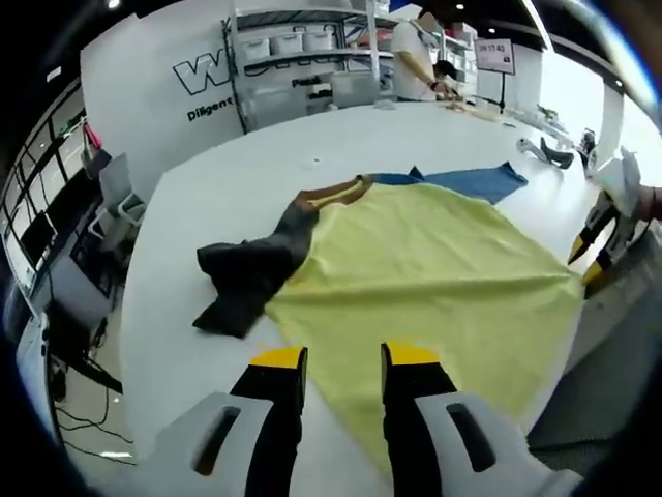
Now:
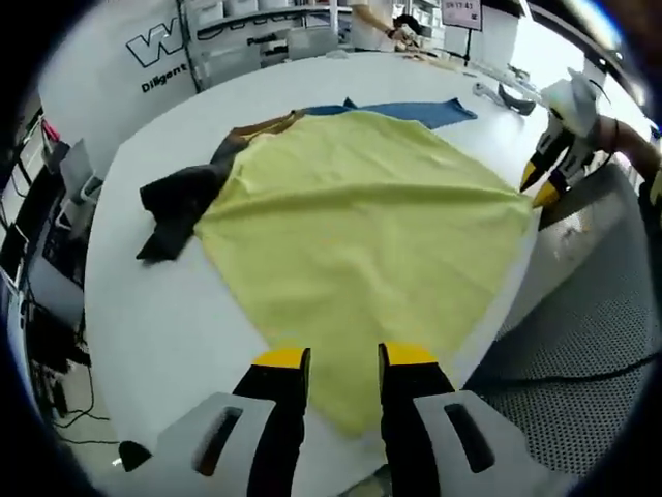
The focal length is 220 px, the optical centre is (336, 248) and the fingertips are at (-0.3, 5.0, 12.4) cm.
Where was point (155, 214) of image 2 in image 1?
[215, 281]
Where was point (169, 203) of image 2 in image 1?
[235, 275]
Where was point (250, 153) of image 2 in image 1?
[326, 229]
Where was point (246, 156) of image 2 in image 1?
[322, 233]
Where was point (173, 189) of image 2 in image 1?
[242, 263]
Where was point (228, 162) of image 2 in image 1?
[305, 240]
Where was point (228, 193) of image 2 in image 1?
[303, 272]
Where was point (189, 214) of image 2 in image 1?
[260, 293]
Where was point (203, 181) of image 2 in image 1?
[277, 259]
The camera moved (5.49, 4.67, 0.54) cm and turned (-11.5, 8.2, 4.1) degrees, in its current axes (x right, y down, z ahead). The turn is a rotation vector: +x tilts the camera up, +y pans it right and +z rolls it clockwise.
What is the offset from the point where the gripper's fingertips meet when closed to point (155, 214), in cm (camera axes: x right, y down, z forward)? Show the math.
Match in image 1: (215, 281)
Lens distortion: too large to triangulate
Estimated depth ~ 19.5 cm
Right of the camera ~ -21.7 cm
Down from the camera ~ -4.0 cm
Offset = (right, down, depth) - fingertips = (-21.7, -4.0, 19.5) - (-0.3, 5.0, 12.4) = (-21.4, -9.0, 7.1) cm
Would the fingertips close on that exact spot? no
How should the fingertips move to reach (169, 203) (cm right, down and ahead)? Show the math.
Match in image 1: (235, 275)
Lens distortion: too large to triangulate
Estimated depth ~ 19.0 cm
Right of the camera ~ -18.8 cm
Down from the camera ~ -5.0 cm
Offset = (right, down, depth) - fingertips = (-18.8, -5.0, 19.0) - (-0.3, 5.0, 12.4) = (-18.5, -10.0, 6.6) cm
Would the fingertips close on that exact spot? no
